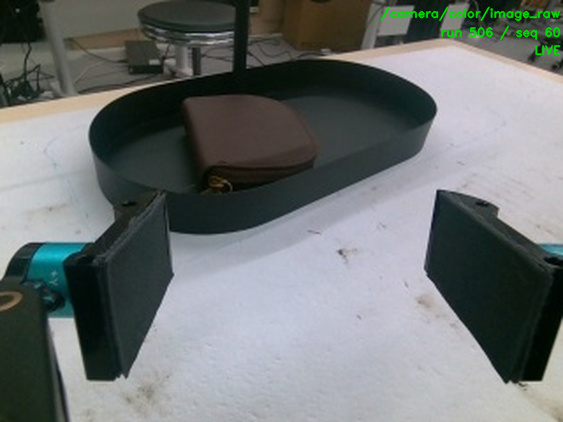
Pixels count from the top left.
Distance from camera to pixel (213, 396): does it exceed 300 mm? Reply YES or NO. NO.
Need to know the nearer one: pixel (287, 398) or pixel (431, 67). Pixel (287, 398).
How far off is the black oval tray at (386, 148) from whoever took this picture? Around 284 mm.
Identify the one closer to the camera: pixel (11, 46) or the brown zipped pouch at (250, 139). The brown zipped pouch at (250, 139).
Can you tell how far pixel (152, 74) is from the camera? Around 2023 mm.
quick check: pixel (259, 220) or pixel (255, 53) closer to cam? Pixel (259, 220).
